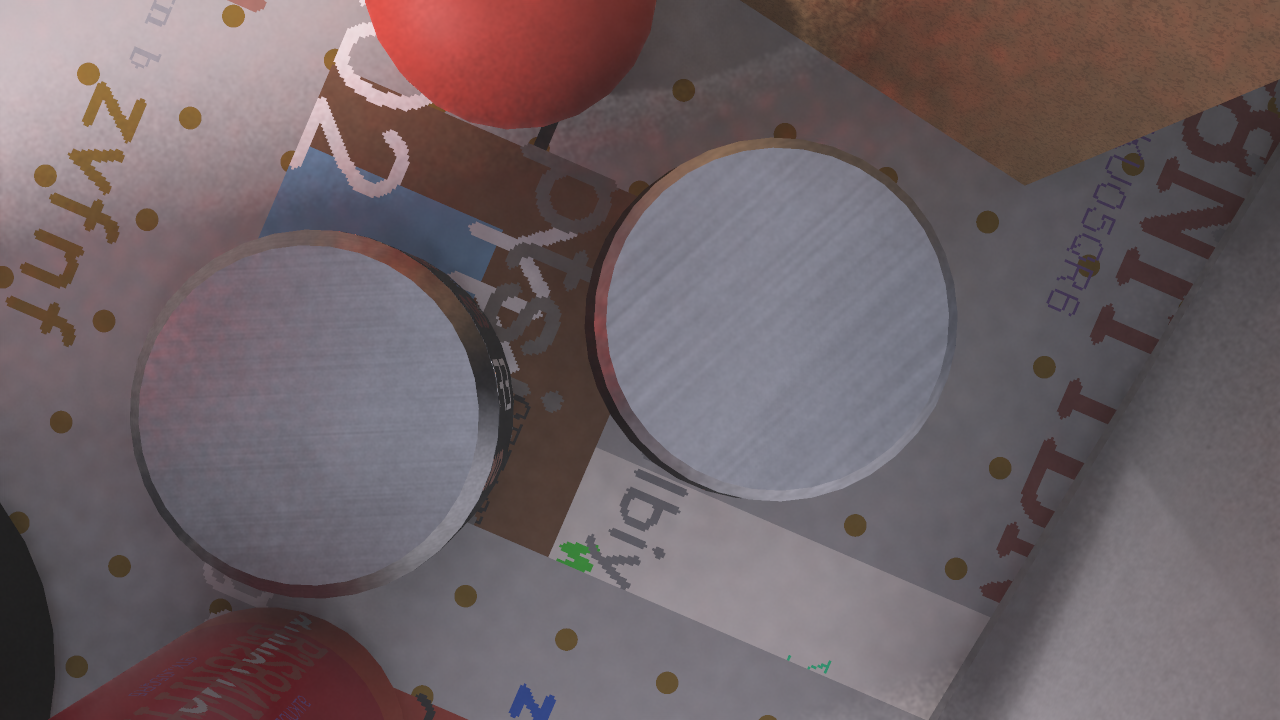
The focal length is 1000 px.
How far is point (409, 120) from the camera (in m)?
0.259
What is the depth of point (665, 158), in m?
0.259
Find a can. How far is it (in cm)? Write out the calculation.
Location: (320, 412)
Edges: (144, 343), (492, 487)
Size in pixels = √((492 − 144)² + (487 − 343)²) = 377 px
Actual size ≈ 8.5 cm
Depth = focal length × actual size / size in pixels = 1000 × 8.5 / 377 = 22.5 cm
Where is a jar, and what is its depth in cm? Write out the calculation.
Location: (771, 320)
Edges: (691, 160), (852, 483)
Size in pixels = √((852 − 691)² + (483 − 160)²) = 361 px
Actual size ≈ 5.7 cm
Depth = focal length × actual size / size in pixels = 1000 × 5.7 / 361 = 15.8 cm
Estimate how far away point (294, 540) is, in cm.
22.6
